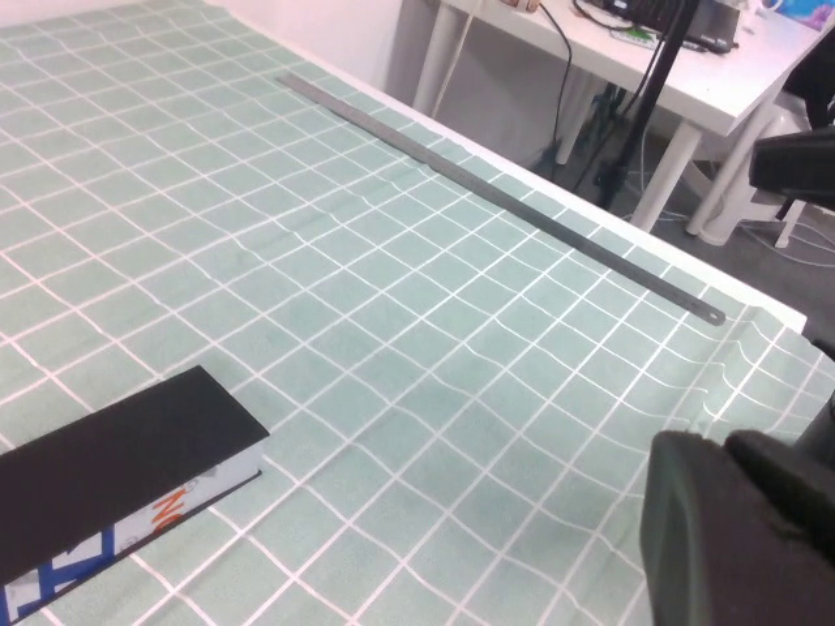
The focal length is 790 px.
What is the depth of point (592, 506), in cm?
48.0
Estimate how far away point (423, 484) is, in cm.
46.5
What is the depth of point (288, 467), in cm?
45.4
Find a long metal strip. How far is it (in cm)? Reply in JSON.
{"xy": [496, 196], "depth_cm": 72.3}
